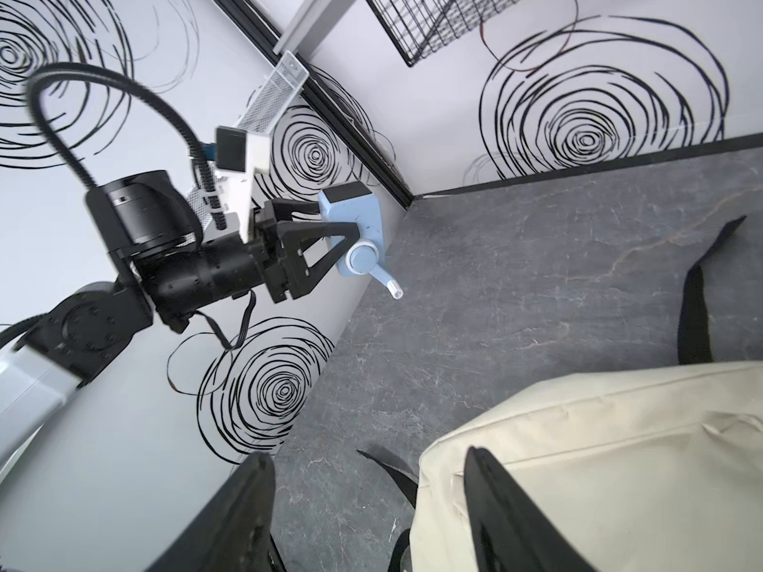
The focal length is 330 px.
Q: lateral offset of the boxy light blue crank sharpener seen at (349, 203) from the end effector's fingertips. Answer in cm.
Left by 2.0cm

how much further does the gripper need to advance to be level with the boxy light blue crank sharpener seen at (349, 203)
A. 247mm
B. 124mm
A.

